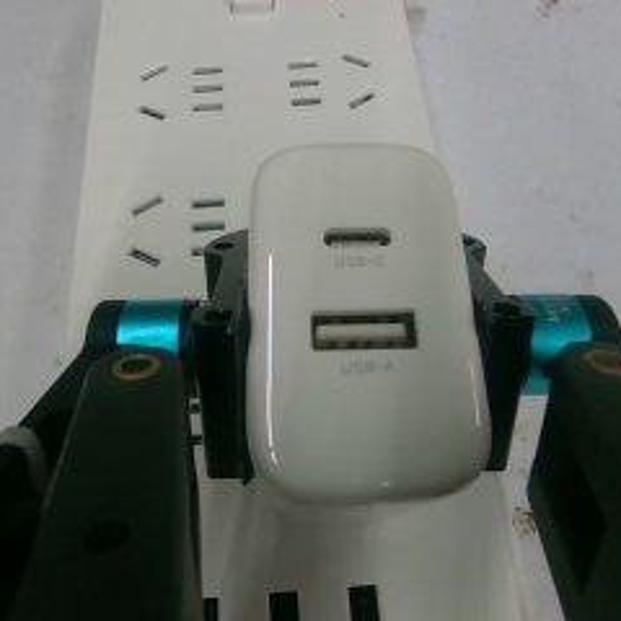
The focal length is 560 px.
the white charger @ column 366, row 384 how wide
Around 3.2 cm across.
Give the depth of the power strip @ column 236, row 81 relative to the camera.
14.7 cm from the camera.
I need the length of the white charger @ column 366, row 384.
It's about 5.6 cm long.
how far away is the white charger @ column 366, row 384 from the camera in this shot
Close to 7.9 cm.
